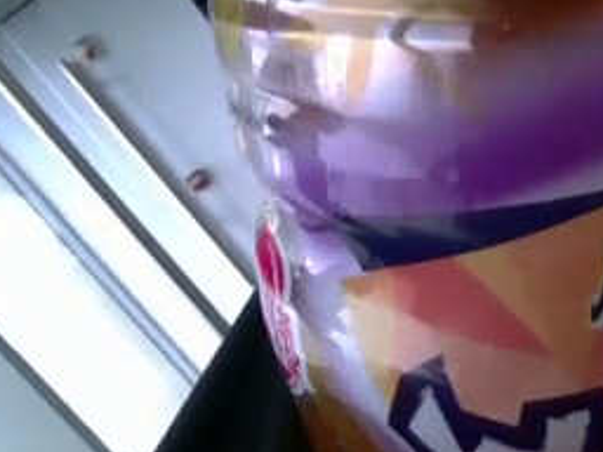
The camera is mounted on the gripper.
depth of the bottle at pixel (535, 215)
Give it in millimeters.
Approx. 61 mm

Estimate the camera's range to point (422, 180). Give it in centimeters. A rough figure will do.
Approx. 6 cm

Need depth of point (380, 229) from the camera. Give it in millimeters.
Approx. 67 mm

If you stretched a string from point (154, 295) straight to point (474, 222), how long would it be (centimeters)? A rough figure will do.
Approx. 289 cm

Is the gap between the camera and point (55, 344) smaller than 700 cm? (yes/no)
Yes

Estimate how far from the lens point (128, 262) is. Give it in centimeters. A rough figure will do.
Approx. 289 cm

